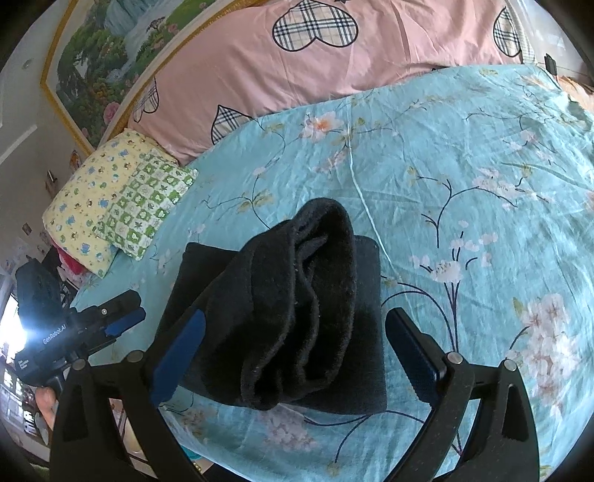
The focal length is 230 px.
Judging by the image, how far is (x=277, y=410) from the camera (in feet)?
0.50

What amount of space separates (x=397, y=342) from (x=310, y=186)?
0.29 m

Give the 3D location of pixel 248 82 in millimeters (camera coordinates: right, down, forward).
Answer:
(-126, -438, 497)

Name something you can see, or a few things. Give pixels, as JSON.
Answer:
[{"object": "pants", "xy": [297, 308]}]

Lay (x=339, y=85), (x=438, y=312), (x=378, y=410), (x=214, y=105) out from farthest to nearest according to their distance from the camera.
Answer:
1. (x=214, y=105)
2. (x=339, y=85)
3. (x=438, y=312)
4. (x=378, y=410)

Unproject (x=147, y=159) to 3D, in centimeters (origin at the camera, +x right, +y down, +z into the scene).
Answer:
(-51.9, -29.6, 64.0)

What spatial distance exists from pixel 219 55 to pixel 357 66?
0.37m

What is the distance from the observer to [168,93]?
52.9 centimetres

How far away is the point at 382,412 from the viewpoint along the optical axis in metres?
0.11

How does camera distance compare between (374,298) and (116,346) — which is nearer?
(374,298)

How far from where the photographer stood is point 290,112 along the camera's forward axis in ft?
1.79

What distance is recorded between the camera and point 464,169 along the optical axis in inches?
7.58

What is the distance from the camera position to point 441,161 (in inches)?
8.63

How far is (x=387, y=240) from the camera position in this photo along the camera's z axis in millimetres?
198

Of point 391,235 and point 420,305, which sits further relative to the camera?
point 391,235

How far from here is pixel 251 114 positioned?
578mm

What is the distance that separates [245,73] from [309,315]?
0.63 metres

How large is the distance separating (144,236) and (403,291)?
674 millimetres
